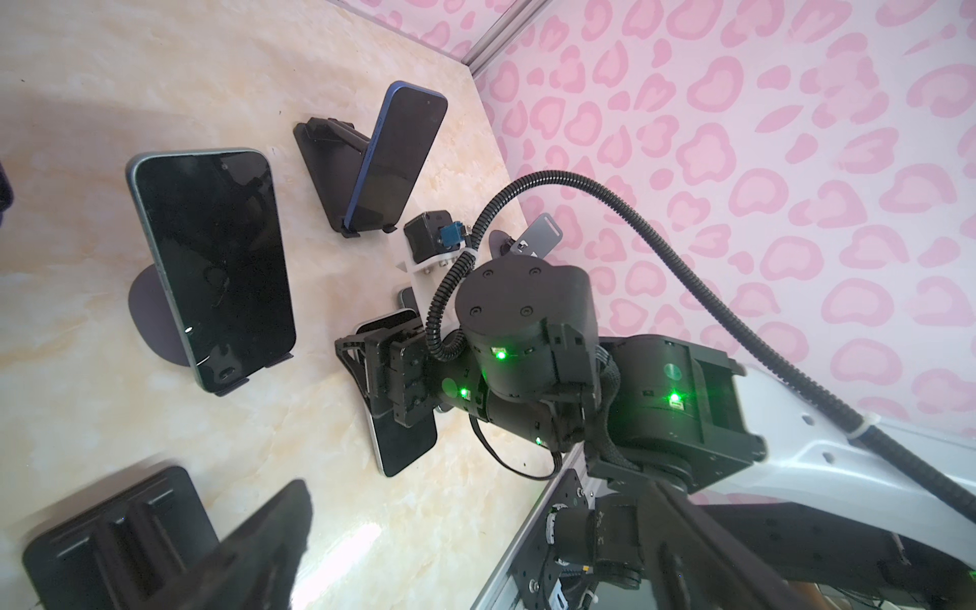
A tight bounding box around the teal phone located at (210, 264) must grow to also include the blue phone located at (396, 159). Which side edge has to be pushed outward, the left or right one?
Right.
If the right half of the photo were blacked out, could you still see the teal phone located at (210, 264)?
Yes.
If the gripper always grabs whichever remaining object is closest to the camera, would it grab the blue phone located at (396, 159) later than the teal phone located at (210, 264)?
Yes.
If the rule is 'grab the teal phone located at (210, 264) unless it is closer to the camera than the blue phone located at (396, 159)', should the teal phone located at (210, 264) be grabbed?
No.
